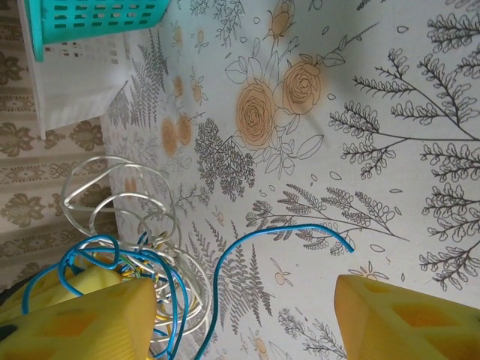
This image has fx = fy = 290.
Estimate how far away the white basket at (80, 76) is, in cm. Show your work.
Physical size ≈ 11.3 cm
Opposite edges: (29, 69), (126, 53)
Size in pixels = √((126 - 29)² + (69 - 53)²) = 98 px
Depth = focal length · physical size / size in pixels = 290 · 11.3 / 98 = 33.4 cm
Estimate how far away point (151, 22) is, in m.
0.269
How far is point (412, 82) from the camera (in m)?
0.105
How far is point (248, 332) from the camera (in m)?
0.225
